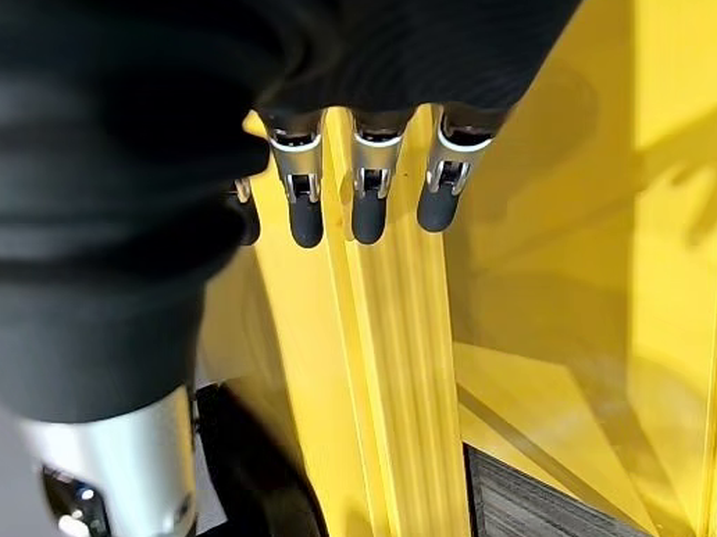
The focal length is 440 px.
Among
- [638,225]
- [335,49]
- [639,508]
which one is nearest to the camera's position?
[335,49]

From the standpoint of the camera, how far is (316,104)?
0.261 feet

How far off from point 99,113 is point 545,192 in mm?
480

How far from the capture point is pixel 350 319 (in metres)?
0.179

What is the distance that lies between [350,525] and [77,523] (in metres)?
0.189

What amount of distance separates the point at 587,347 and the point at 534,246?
0.121 metres

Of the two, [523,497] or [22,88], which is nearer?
[22,88]

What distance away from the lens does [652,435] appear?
0.421 meters

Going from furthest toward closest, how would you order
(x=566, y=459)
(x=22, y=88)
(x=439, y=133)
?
(x=566, y=459)
(x=439, y=133)
(x=22, y=88)

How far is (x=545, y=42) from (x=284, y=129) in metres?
0.062

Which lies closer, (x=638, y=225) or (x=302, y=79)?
(x=302, y=79)

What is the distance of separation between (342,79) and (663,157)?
0.393m

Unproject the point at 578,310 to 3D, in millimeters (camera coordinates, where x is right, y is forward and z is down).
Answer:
(230, 460, 44)

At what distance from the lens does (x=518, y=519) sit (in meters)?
0.815

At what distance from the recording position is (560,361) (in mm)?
491

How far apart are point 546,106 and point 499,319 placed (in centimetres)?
24.6

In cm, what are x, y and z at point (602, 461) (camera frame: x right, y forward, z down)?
(27.0, 47.2, 21.4)

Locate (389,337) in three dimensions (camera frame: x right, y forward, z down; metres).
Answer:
(0.013, 0.175, 0.028)

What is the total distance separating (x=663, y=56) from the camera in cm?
36.0

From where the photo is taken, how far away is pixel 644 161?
38.5 cm

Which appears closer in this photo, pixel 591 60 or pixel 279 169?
pixel 279 169

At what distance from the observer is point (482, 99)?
0.086m

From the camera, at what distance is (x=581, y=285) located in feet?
1.487
